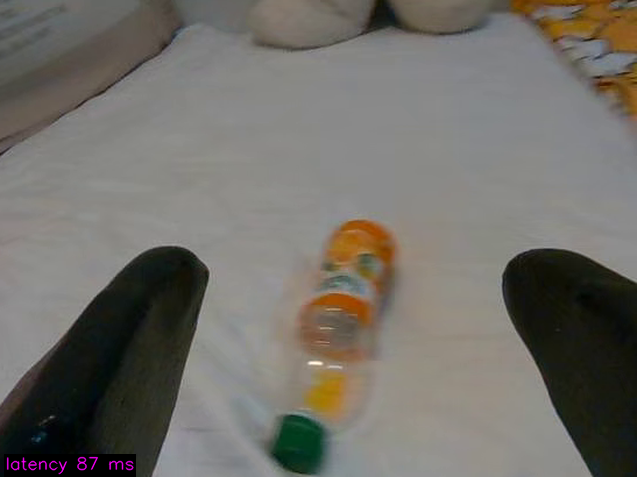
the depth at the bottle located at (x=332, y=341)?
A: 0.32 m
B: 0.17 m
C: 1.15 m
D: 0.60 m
A
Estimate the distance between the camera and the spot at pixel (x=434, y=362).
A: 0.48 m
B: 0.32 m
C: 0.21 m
B
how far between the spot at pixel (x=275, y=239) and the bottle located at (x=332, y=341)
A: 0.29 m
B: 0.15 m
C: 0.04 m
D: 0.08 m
B
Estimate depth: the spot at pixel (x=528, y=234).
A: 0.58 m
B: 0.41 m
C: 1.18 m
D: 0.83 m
B
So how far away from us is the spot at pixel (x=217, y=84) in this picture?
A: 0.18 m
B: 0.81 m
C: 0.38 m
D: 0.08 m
B
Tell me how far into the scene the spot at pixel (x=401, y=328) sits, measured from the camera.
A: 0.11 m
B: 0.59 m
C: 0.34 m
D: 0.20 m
C
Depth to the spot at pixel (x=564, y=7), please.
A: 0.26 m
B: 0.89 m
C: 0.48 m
B
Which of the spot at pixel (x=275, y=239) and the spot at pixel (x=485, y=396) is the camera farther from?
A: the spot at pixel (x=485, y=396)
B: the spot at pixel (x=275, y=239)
B
